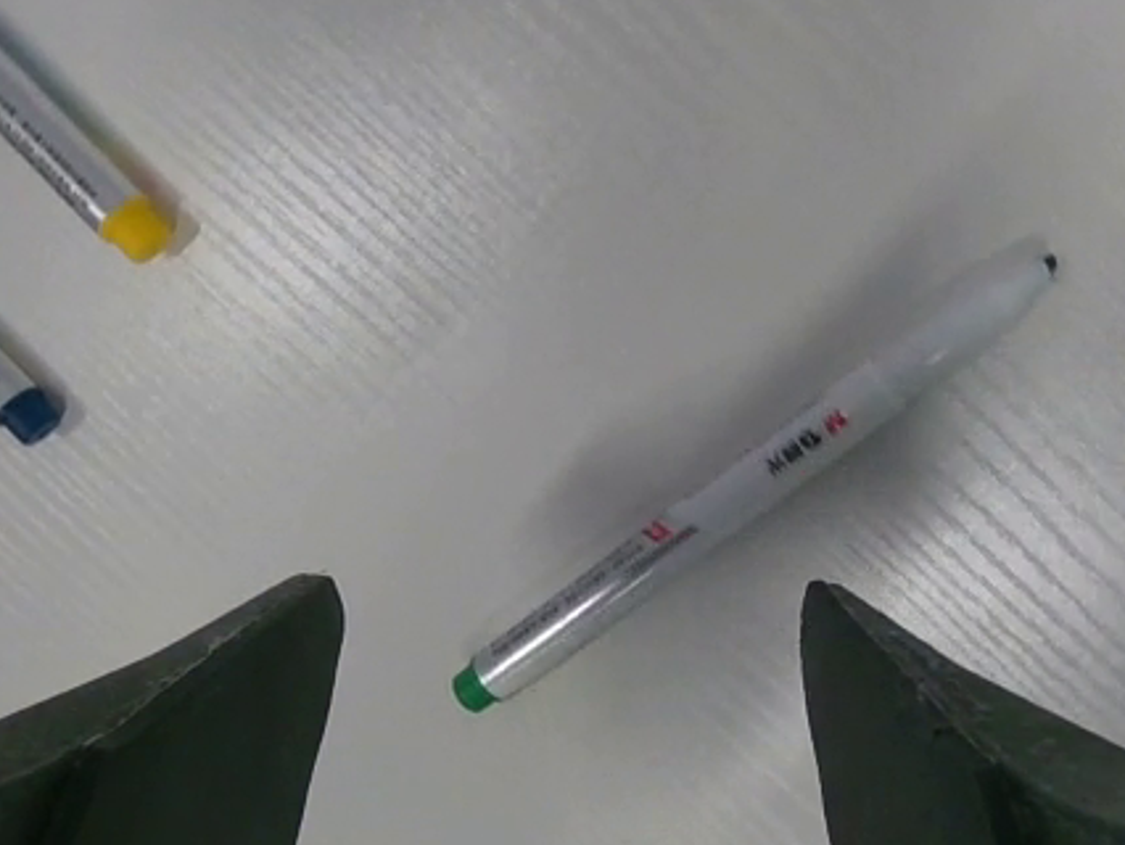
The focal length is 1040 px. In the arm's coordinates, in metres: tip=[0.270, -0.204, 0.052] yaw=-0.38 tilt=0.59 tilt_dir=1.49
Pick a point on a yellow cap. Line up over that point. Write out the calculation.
Yellow cap: at (138, 225)
Going straight down, the gripper lands at: (661, 517)
Offset right in the picture ~ -0.091 m
Offset up in the picture ~ 0.051 m
Picture right, in the arm's axes = (cos(yaw), sin(yaw)) = (cos(-0.38), sin(-0.38)) = (0.929, -0.371)
Picture up, in the arm's axes = (-sin(yaw), cos(yaw)) = (0.371, 0.929)
Move = offset right * picture right + offset up * picture up = -0.091 * (0.929, -0.371) + 0.051 * (0.371, 0.929) = (-0.066, 0.081) m
Goal = tip + move = (0.270, -0.204) + (-0.066, 0.081) = (0.204, -0.123) m
Length of the move = sqrt((-0.066)**2 + 0.081**2) = 0.104 m
Already lined up (within 0.02 m)? 0.104 >= 0.02, so no
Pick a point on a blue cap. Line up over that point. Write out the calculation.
Blue cap: at (33, 415)
Going straight down, the gripper lands at: (661, 517)
Offset right in the picture ~ -0.122 m
Offset up in the picture ~ 0.015 m
Picture right, in the arm's axes = (cos(yaw), sin(yaw)) = (cos(-0.38), sin(-0.38)) = (0.929, -0.371)
Picture up, in the arm's axes = (-sin(yaw), cos(yaw)) = (0.371, 0.929)
Move = offset right * picture right + offset up * picture up = -0.122 * (0.929, -0.371) + 0.015 * (0.371, 0.929) = (-0.108, 0.059) m
Goal = tip + move = (0.270, -0.204) + (-0.108, 0.059) = (0.162, -0.145) m
Length of the move = sqrt((-0.108)**2 + 0.059**2) = 0.123 m
Already lined up (within 0.02 m)? 0.123 >= 0.02, so no
